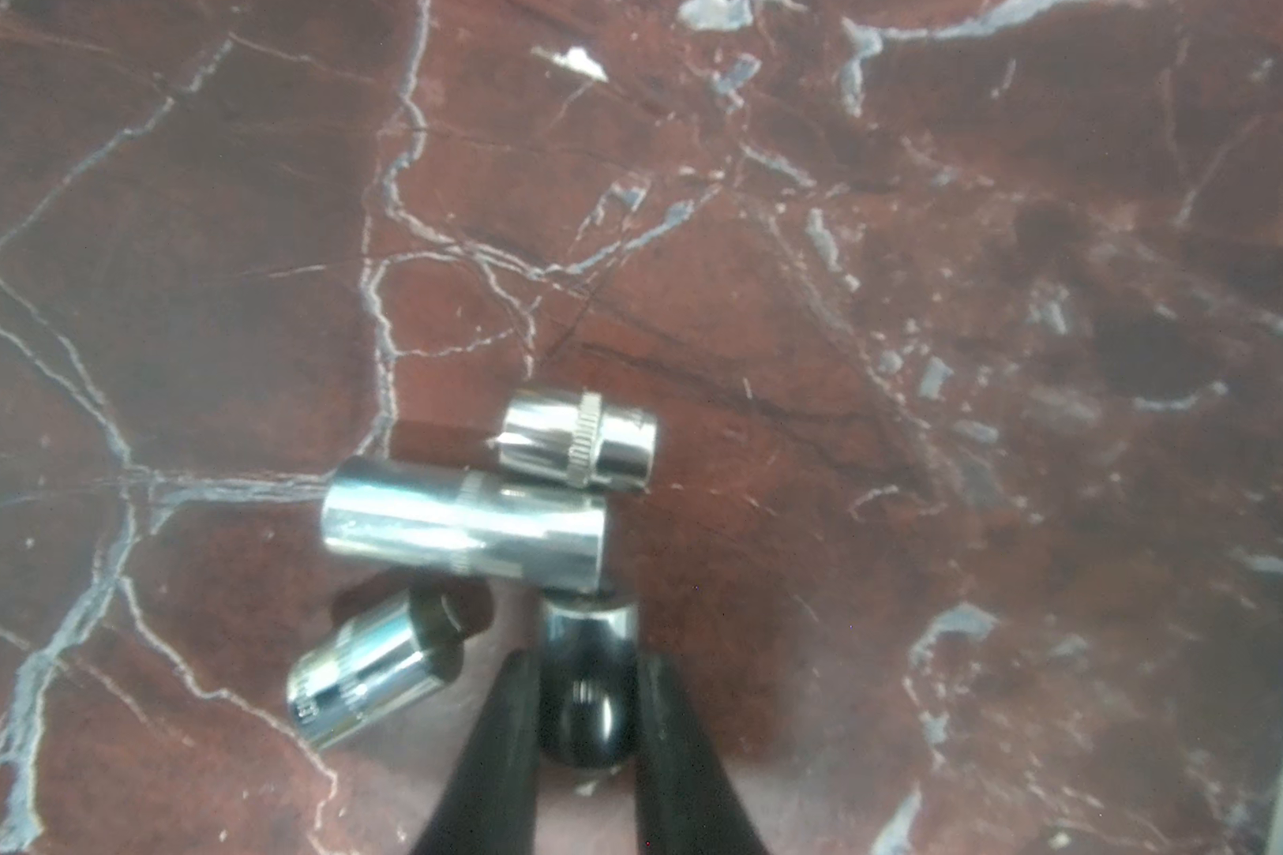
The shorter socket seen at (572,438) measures 1.5cm across.
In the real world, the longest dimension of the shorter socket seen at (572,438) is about 2.6cm.
